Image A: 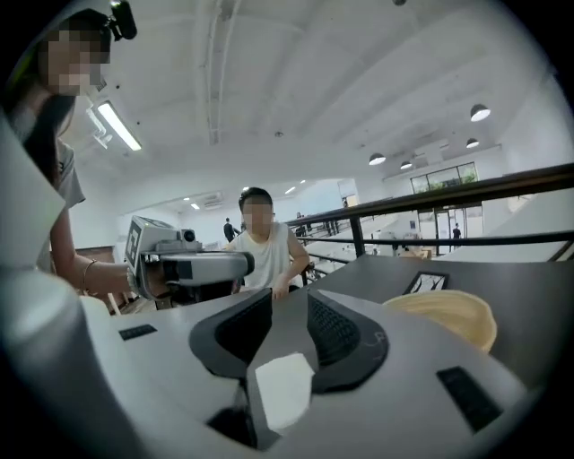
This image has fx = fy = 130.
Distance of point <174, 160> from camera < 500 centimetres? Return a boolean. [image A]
true
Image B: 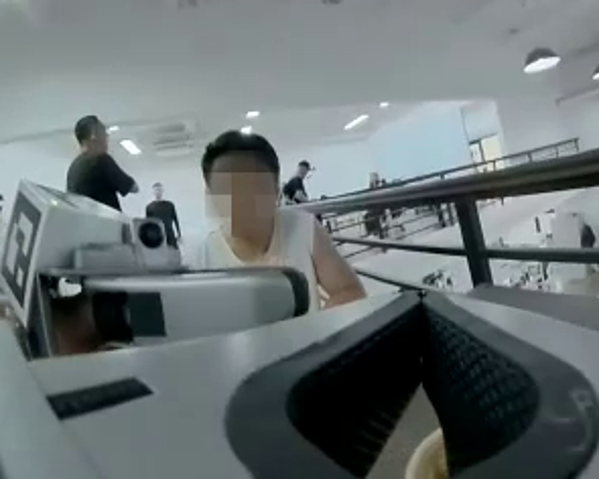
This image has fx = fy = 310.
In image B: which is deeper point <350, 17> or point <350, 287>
point <350, 17>
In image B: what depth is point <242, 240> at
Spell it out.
eighty-seven centimetres
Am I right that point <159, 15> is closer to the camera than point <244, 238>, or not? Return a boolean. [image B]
false
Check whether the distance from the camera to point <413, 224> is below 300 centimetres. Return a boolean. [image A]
false
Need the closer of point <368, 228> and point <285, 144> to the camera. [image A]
point <285, 144>
